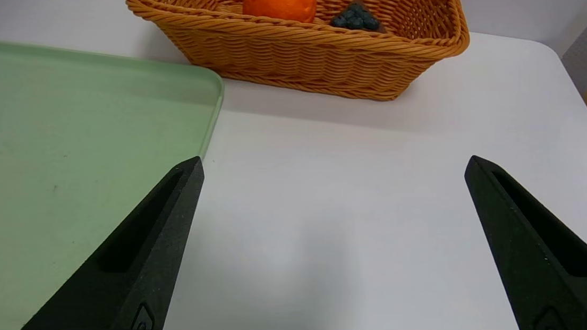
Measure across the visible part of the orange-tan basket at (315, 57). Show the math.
Real span ≈ 26.1 cm
Opposite edges: (175, 44), (468, 44)
Span in the image = 468 - 175 = 293 px
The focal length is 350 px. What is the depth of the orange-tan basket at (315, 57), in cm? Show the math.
Depth = focal length * real span / span in the image = 350 * 26.1 / 293 = 31.2 cm
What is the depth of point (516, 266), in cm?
9.3
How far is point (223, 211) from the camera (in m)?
0.274
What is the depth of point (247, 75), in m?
0.358
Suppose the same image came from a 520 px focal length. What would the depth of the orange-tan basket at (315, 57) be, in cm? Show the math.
Depth = focal length * real span / span in the image = 520 * 26.1 / 293 = 46.3 cm
